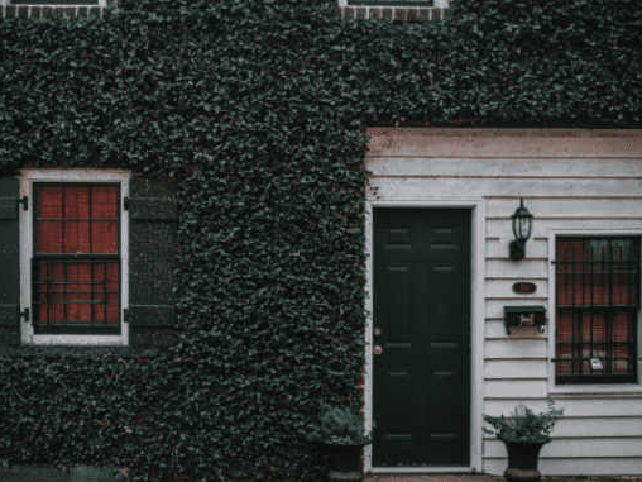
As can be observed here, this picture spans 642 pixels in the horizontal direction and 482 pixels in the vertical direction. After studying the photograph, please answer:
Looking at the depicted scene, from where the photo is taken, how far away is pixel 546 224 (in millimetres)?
5494

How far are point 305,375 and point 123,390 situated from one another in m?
1.60

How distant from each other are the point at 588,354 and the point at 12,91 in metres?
5.71

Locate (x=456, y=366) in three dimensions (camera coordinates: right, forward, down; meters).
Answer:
(1.26, 5.52, 1.16)

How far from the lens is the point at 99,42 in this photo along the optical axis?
501cm

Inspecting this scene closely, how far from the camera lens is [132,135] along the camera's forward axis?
501 cm

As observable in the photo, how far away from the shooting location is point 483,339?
17.8ft

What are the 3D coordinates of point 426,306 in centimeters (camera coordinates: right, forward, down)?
(98, 551, 61)

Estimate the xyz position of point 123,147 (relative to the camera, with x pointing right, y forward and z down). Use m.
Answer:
(-1.72, 5.02, -0.81)

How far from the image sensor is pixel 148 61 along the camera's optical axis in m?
5.06

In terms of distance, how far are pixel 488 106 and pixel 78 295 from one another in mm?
4027

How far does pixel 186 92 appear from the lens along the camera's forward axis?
16.6 ft

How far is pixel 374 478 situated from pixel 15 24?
513 cm

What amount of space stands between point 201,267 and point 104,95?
5.59 ft

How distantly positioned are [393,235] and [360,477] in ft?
6.96

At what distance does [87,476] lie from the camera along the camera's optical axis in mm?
5045

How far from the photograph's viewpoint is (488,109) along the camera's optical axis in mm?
5249

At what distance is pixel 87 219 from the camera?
521 centimetres
